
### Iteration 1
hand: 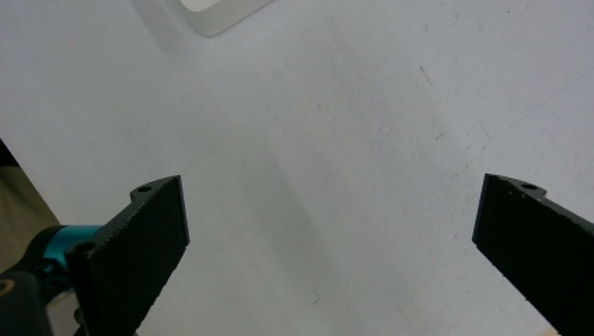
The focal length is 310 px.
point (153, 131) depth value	7.2 inches.
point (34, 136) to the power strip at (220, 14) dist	5.2 inches.
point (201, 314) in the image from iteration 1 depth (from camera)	7.1 inches.

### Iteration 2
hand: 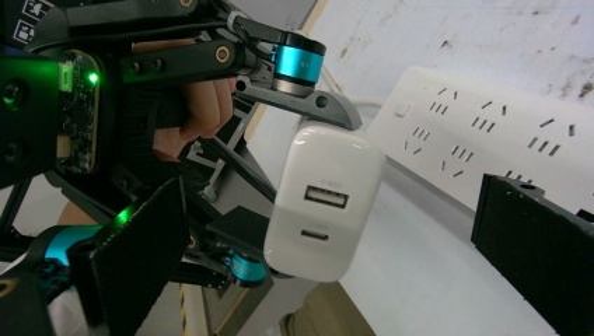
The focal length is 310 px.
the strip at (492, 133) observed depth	8.4 inches.
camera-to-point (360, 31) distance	17.0 inches.
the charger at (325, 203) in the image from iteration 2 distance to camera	2.8 inches.

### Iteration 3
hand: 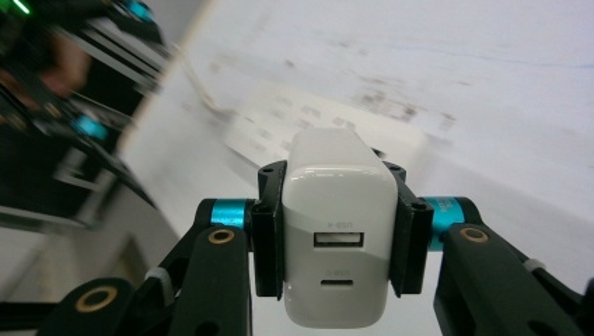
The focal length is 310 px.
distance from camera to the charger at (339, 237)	3.2 inches.
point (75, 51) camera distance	9.8 inches.
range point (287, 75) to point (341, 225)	12.6 inches.
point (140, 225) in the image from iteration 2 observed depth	3.3 inches.
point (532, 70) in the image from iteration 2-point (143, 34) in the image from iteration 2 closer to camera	Point (143, 34) in the image from iteration 2.

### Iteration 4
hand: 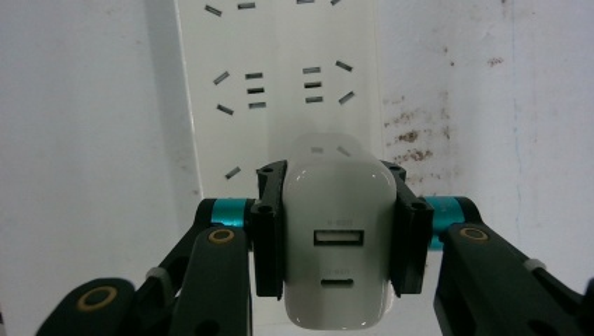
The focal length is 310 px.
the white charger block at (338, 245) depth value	3.2 inches.

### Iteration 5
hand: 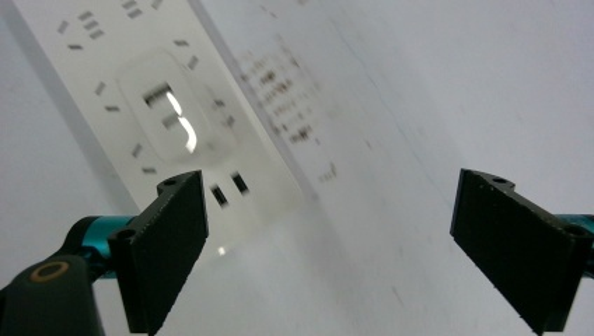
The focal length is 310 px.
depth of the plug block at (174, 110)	7.0 inches.
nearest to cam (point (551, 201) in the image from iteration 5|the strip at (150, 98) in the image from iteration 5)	The strip at (150, 98) in the image from iteration 5.
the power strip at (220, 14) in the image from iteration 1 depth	6.7 inches.
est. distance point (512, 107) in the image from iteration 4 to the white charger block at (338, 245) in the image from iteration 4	5.7 inches.
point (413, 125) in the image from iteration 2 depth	10.6 inches.
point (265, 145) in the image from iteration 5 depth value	7.1 inches.
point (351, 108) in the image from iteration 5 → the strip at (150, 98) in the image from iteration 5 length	5.0 inches.
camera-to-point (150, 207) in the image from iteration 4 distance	6.6 inches.
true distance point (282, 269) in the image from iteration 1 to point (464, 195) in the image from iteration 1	4.9 inches.
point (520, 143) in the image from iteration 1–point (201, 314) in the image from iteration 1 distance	9.0 inches.
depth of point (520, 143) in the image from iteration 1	7.7 inches.
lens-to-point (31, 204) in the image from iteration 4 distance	6.5 inches.
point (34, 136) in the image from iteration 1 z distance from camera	7.1 inches.
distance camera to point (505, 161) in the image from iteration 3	8.1 inches.
